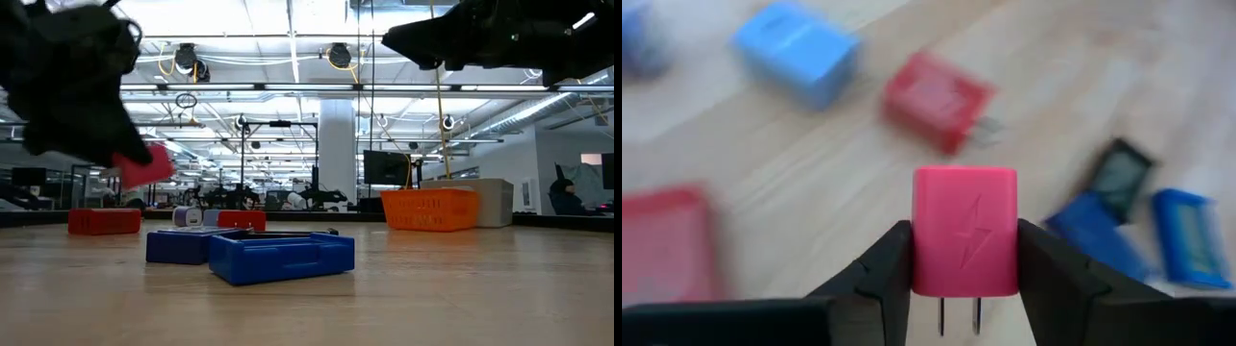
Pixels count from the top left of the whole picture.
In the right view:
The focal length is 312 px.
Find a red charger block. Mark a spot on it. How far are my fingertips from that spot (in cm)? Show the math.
Where the fingertips would meet: at (960, 230), depth ≈ 11.0 cm
Red charger block: at (964, 230), depth ≈ 9.0 cm
Ahead = object depth - fingertip depth = 9.0 - 11.0 = -2.0 cm
Right of the fingertips ≈ 0.0 cm
Down from the fingertips ≈ -0.3 cm
Total distance = √(ahead² + right² + down²) = √((-2.0)² + 0.0² + (-0.3)²) = 2.0 cm
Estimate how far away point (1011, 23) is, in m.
0.268
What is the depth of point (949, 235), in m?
0.090
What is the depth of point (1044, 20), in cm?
28.2
